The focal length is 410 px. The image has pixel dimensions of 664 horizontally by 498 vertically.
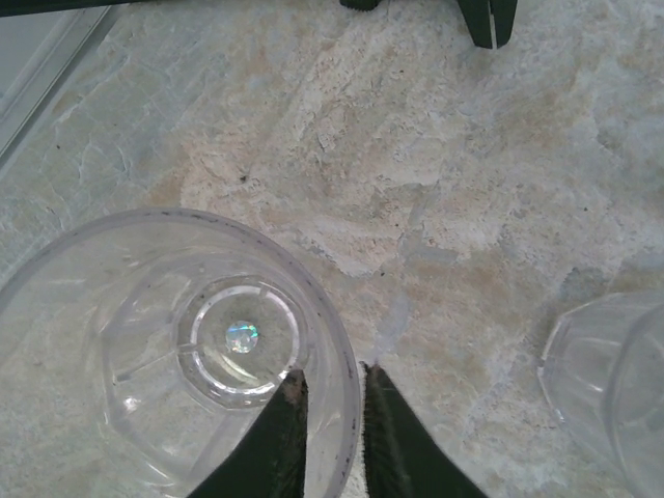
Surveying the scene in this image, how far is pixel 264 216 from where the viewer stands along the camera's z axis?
0.579 ft

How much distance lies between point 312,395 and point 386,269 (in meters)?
0.062

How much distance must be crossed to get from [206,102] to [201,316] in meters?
0.094

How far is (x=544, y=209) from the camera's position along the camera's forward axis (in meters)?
0.176

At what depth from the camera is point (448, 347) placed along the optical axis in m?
0.173

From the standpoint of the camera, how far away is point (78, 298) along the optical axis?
17.5cm

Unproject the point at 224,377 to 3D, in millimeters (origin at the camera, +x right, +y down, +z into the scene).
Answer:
(-45, 54, 172)

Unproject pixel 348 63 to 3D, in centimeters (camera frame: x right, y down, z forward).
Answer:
(0.8, -8.3, 18.0)

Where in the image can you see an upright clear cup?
(145, 353)

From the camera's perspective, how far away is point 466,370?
0.566ft

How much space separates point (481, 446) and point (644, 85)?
17.4cm

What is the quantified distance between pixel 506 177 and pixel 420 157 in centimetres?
3.9

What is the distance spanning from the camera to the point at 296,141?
0.585ft

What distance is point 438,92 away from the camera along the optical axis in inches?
7.06

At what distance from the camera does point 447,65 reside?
180 millimetres
